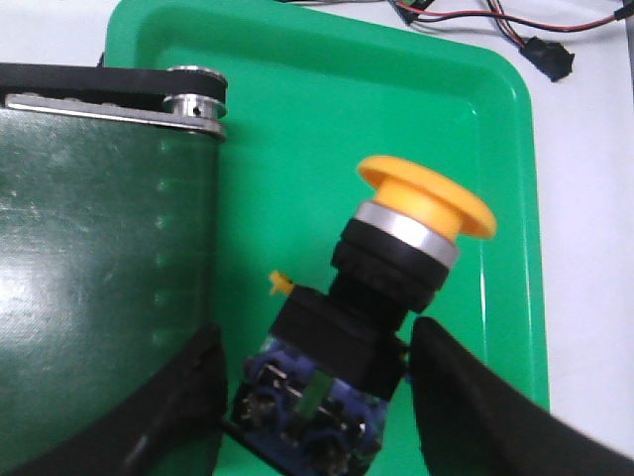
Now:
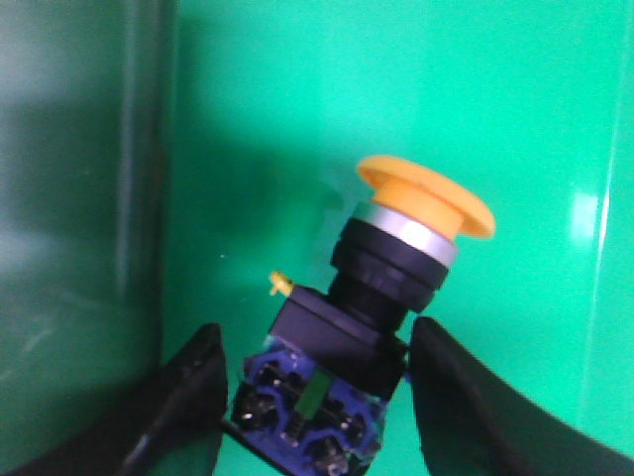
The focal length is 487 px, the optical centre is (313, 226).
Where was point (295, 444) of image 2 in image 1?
moved
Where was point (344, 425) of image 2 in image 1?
moved
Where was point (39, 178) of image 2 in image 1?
[155, 225]
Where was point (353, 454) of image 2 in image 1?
moved
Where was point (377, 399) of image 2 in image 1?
moved
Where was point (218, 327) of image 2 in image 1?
on the gripper
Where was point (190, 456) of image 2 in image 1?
on the gripper
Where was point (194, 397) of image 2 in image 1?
on the gripper
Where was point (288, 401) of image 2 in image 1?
moved
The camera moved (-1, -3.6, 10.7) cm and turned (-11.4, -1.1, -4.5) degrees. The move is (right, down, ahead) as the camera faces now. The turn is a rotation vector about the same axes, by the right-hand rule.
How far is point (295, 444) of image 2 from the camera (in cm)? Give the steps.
Match in image 1: it moved, so can't triangulate
Estimated depth: about 10.1 cm
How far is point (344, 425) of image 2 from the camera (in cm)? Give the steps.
Match in image 1: it moved, so can't triangulate
Estimated depth: about 10.1 cm
